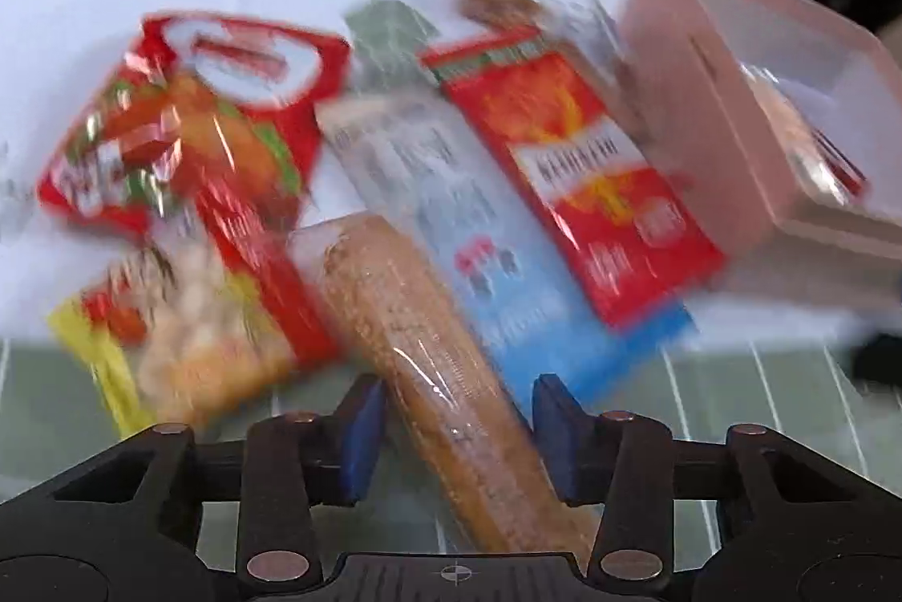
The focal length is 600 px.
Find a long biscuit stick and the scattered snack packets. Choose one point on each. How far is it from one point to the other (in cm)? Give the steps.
Long biscuit stick: pixel (428, 368), depth: about 14.9 cm
Scattered snack packets: pixel (580, 174), depth: about 22.4 cm
Offset across the image: about 7.9 cm
Depth offset = 22.4 - 14.9 = 7.5 cm
Distance = sqrt(offset across the image^2 + depth offset^2) = sqrt(7.9^2 + 7.5^2) = 10.9 cm
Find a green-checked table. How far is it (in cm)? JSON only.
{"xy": [793, 394], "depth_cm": 22.4}
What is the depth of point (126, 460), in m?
0.08
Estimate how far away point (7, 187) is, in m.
0.19
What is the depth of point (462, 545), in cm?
16.3
